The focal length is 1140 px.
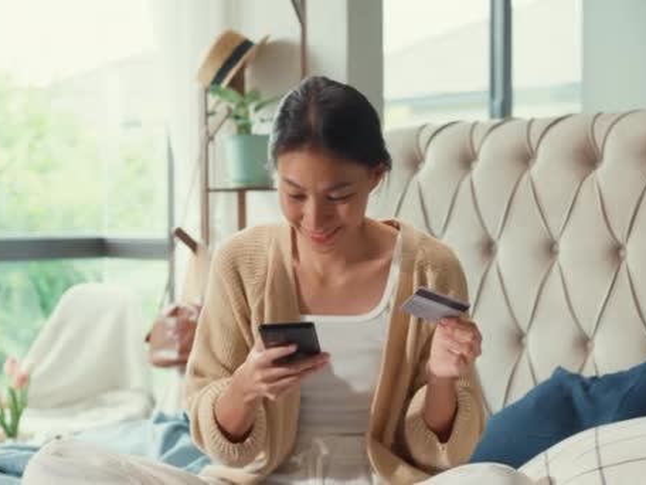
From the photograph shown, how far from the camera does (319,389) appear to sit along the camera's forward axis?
185 cm

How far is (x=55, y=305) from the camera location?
15.0 ft

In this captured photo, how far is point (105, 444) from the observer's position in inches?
110

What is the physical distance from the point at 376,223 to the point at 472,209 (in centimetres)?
68

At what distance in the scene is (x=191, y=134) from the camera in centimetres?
400

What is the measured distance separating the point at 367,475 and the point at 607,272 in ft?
2.58

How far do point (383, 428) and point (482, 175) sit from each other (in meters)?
0.91

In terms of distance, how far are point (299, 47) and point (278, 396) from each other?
227cm

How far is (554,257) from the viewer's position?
246 centimetres

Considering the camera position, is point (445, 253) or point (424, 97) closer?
point (445, 253)

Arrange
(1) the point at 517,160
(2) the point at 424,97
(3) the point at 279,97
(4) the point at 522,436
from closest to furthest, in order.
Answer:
1. (4) the point at 522,436
2. (1) the point at 517,160
3. (3) the point at 279,97
4. (2) the point at 424,97

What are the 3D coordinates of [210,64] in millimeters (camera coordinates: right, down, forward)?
(-369, -583, 3747)

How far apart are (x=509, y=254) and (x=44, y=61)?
2550mm

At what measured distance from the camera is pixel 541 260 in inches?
96.9

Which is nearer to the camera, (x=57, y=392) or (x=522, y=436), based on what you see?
(x=522, y=436)

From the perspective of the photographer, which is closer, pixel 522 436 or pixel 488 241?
pixel 522 436

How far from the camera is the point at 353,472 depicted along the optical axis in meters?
1.83

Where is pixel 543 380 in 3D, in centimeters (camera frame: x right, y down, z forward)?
(46, 29, 243)

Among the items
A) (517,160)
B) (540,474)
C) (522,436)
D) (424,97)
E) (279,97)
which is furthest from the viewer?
(424,97)

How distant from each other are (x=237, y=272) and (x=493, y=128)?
96 cm

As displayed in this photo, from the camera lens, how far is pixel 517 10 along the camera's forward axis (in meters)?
5.16

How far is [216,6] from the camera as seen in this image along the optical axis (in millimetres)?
4001

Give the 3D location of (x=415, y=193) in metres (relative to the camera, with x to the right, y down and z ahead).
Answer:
(0.22, -0.11, 2.69)
